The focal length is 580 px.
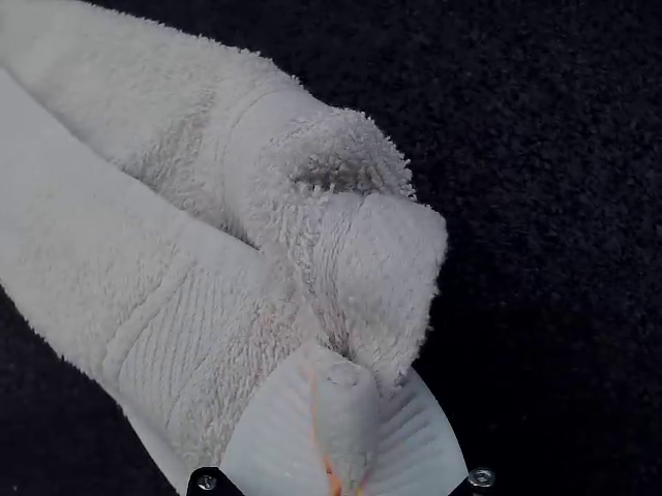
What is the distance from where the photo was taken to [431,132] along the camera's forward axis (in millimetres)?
137

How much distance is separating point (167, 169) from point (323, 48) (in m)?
0.057

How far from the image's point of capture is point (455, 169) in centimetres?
13.2

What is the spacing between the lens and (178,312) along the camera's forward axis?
0.129 metres

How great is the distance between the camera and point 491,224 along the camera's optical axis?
12.6 centimetres

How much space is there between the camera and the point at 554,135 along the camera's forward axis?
4.88 inches

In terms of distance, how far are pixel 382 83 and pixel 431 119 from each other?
0.018 metres

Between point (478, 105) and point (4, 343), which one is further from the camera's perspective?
point (4, 343)

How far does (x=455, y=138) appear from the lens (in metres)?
0.134

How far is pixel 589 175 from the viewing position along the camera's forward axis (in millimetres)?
119

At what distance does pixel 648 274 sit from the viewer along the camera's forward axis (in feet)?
0.356

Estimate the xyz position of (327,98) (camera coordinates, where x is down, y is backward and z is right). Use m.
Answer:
(-0.044, -0.151, -0.003)

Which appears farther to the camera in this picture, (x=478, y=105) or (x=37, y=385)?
(x=37, y=385)

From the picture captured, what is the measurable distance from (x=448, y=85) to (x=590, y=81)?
0.038 m

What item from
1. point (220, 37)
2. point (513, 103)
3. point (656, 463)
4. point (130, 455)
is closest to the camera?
point (656, 463)

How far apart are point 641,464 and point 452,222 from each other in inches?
2.88

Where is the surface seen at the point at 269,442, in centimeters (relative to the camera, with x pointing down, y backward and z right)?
(3.7, -10.9, -1.4)

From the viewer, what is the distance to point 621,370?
107mm

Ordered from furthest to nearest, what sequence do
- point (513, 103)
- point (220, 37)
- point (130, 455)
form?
1. point (220, 37)
2. point (130, 455)
3. point (513, 103)

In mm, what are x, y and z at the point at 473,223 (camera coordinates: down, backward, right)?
(-8, -128, 31)

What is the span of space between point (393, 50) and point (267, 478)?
112 millimetres

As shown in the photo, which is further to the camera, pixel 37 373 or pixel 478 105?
pixel 37 373

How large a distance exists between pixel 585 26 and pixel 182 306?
12.5 centimetres
